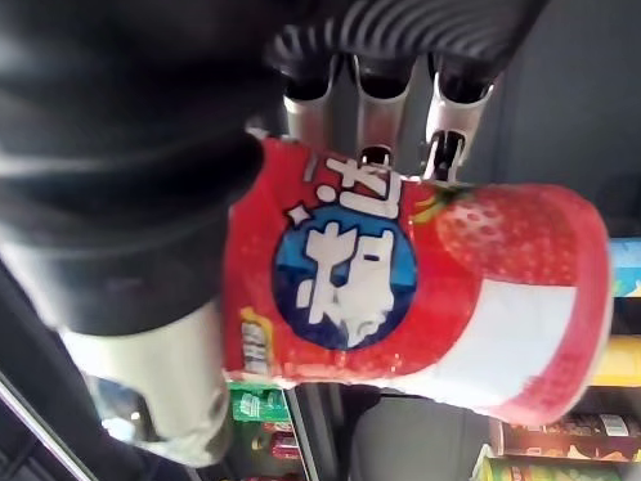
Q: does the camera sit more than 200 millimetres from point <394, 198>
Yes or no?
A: no
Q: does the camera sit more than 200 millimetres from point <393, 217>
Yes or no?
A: no
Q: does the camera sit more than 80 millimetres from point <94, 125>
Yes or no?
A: no
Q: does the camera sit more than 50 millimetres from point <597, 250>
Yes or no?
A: yes
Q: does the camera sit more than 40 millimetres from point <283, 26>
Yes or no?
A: yes
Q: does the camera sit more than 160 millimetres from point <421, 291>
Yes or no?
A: no
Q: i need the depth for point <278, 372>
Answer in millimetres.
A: 89 millimetres
